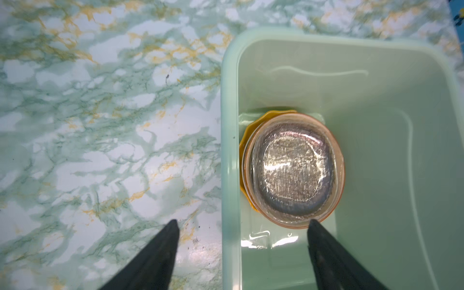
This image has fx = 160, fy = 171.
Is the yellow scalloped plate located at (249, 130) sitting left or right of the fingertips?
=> The yellow scalloped plate located at (249, 130)? right.
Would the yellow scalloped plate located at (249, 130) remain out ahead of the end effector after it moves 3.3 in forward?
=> yes
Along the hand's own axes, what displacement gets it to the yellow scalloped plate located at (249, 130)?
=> Go 0.7 in to the right, 1.4 in down and 7.9 in forward.
